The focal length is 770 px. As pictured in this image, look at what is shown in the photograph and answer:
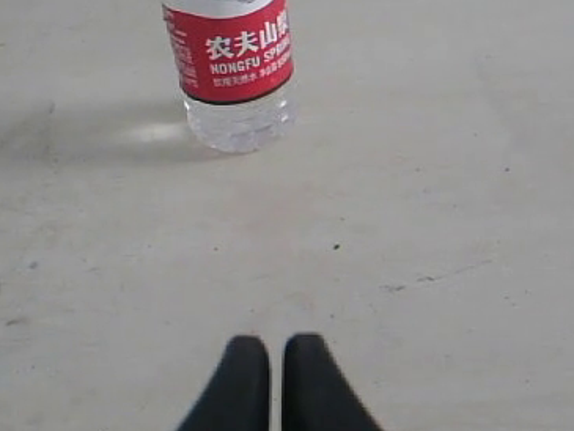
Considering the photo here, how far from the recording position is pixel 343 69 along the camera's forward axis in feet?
1.60

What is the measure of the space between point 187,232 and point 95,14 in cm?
27.2

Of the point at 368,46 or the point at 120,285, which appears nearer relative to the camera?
the point at 120,285

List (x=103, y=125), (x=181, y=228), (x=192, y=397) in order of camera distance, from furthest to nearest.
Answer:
(x=103, y=125) → (x=181, y=228) → (x=192, y=397)

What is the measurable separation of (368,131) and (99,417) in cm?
21.4

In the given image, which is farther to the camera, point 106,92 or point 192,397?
point 106,92

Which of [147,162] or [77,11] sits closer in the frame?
[147,162]

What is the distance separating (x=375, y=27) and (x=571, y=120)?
0.16m

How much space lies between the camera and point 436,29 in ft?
1.68

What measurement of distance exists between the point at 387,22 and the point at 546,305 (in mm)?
265

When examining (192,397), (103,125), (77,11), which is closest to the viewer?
(192,397)

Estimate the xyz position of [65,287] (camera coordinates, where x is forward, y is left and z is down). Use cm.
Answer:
(36.9, 10.5, 3.4)

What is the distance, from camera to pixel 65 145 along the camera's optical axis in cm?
45.8

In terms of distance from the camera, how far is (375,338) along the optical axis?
325 millimetres

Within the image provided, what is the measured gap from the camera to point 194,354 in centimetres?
32.9

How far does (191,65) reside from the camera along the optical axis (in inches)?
15.74

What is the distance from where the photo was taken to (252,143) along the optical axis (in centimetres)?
42.8

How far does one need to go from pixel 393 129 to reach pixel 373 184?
0.05 metres

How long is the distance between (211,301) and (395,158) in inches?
5.16

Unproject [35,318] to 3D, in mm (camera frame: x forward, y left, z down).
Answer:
(355, 114, 47)

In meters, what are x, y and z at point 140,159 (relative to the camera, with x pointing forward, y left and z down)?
(0.439, 0.083, -0.032)

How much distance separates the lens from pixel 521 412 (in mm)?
291

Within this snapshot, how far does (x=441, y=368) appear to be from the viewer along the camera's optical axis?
31.0 cm
